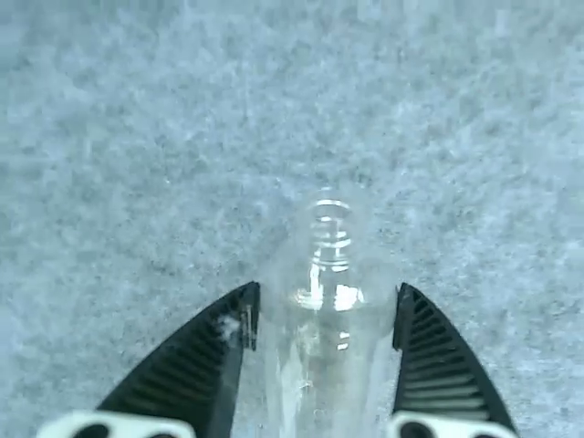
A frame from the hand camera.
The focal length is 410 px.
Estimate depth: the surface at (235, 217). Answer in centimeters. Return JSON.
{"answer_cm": 14.8}
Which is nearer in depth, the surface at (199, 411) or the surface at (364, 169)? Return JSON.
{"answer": "surface at (199, 411)"}
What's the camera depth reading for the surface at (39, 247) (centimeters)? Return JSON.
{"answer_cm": 15.9}
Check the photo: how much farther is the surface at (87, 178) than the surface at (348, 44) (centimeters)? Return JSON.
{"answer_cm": 2.3}
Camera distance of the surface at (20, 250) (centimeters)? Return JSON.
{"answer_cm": 15.9}
